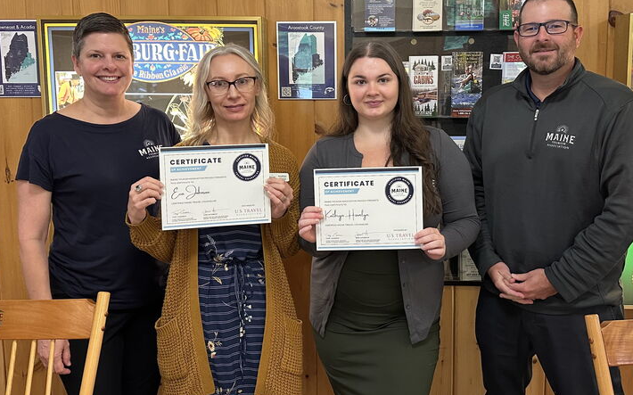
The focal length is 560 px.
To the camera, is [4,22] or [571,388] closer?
[571,388]

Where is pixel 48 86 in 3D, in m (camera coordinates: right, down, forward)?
(-1.05, -0.44, 2.21)

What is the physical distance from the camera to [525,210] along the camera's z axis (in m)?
1.82

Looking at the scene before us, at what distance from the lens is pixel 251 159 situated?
1695mm

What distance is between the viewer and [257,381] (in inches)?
66.4

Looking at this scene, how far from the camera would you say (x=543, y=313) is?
1841 mm

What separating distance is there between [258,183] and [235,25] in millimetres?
813

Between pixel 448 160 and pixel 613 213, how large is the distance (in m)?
0.52

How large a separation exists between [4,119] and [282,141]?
3.78 ft

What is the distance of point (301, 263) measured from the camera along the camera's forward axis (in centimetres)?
242

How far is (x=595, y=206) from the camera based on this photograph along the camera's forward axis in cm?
178

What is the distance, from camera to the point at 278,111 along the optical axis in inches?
91.9

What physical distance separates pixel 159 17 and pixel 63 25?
36cm

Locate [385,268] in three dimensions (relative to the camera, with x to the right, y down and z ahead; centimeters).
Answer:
(22, 22, 177)

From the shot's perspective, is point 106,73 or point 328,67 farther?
point 328,67

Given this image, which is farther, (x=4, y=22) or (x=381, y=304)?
(x=4, y=22)

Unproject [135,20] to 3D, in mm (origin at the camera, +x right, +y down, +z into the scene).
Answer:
(-714, -695, 2212)

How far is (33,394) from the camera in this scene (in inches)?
97.8

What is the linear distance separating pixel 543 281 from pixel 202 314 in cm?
107

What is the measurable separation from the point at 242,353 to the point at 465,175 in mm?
887

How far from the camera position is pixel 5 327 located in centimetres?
141
